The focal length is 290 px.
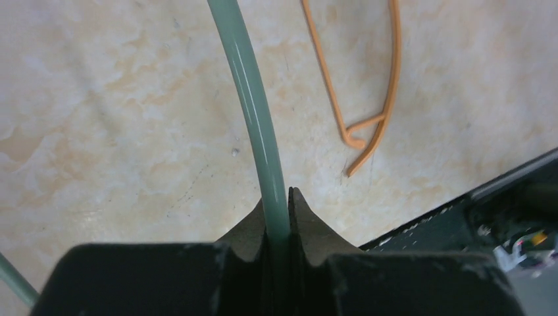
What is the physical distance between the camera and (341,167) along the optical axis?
0.343 m

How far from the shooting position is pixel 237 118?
312 mm

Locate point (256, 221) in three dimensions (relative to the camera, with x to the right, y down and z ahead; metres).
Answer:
(-0.009, 0.022, 0.098)

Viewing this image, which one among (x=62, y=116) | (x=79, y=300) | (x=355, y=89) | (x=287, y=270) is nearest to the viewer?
(x=79, y=300)

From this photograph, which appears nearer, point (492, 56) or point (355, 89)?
point (355, 89)

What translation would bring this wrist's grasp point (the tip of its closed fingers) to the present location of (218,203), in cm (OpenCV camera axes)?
(-7.1, 3.0, 16.1)

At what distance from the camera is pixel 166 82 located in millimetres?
293

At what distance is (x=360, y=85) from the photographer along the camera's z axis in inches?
13.58

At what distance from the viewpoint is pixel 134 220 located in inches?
11.45

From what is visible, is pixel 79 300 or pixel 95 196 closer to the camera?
pixel 79 300

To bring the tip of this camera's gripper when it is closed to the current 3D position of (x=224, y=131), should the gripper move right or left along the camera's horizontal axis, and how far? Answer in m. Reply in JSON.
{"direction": "left", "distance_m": 0.064}

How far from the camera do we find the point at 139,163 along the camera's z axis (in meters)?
0.290

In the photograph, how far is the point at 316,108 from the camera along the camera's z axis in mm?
333

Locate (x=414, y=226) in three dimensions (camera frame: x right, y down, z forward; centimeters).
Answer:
(17.2, 9.0, 37.0)

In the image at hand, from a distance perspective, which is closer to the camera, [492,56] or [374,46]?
[374,46]

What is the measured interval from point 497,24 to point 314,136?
312mm

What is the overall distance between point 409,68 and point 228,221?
0.292 metres

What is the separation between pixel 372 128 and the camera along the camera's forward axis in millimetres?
350

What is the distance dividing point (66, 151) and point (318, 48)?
283mm

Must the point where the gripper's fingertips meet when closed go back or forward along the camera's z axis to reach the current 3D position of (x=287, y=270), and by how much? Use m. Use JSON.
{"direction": "back", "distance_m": 0.063}

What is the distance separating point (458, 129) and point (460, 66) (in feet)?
0.276

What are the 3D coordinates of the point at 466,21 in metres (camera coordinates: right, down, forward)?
(0.247, -0.184, 0.378)

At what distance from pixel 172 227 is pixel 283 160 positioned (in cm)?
14.0

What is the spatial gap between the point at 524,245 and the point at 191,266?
537 millimetres

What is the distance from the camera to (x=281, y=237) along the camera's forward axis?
8.6 centimetres

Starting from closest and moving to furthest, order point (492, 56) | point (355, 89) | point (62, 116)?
point (62, 116)
point (355, 89)
point (492, 56)

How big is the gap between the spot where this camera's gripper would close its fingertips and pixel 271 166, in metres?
0.072
